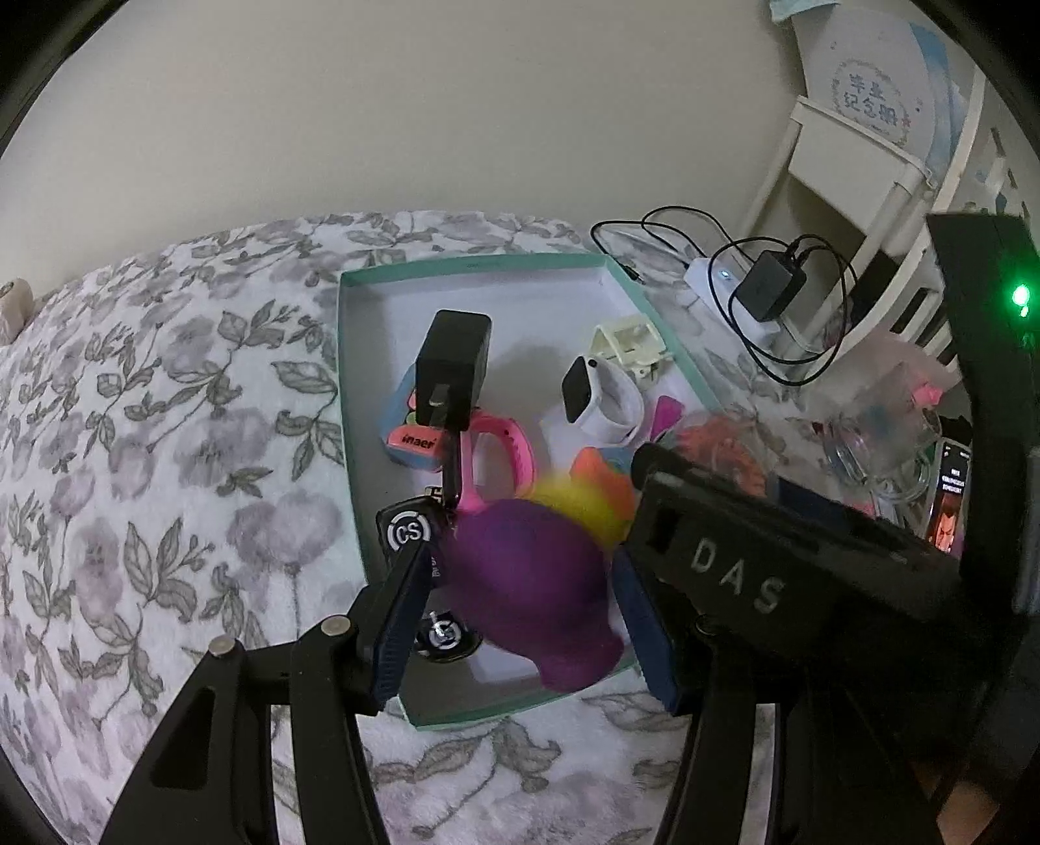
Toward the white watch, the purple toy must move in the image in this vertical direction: up.
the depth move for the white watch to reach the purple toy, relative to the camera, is closer
